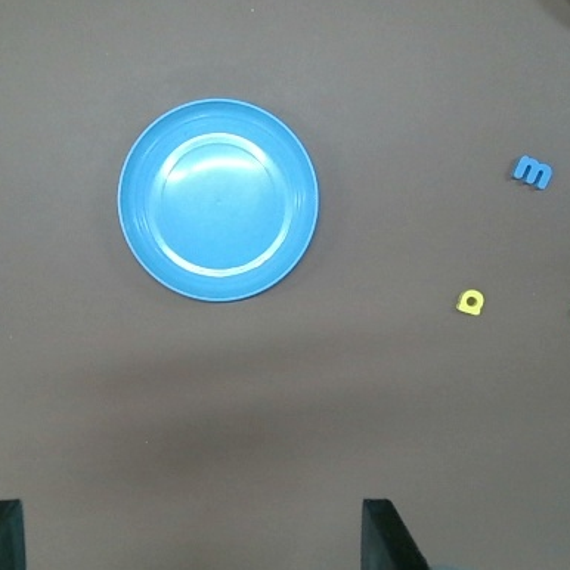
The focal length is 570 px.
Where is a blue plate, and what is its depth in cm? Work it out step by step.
Pixel: (217, 189)
Opposite edges: (218, 99), (218, 300)
Size in pixels = 300 - 99 = 201 px
Physical size ≈ 19.9 cm
Depth = focal length * physical size / size in pixels = 570 * 19.9 / 201 = 56.4 cm
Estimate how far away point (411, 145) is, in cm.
58.5
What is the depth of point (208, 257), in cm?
59.2
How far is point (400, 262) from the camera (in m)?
0.60
